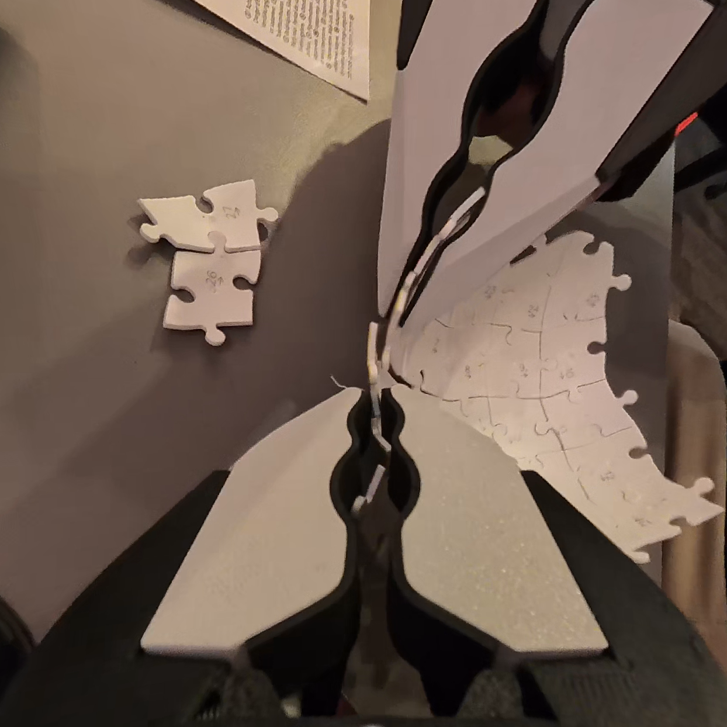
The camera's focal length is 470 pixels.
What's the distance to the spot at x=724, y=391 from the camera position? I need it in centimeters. 31.5 centimeters
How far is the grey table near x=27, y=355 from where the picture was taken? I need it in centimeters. 12.5 centimeters
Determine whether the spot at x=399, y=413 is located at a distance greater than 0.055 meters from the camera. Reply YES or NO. YES
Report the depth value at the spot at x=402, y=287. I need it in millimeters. 144 millimeters
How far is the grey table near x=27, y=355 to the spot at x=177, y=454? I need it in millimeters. 44 millimeters
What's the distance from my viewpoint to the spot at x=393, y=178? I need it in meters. 0.143 meters
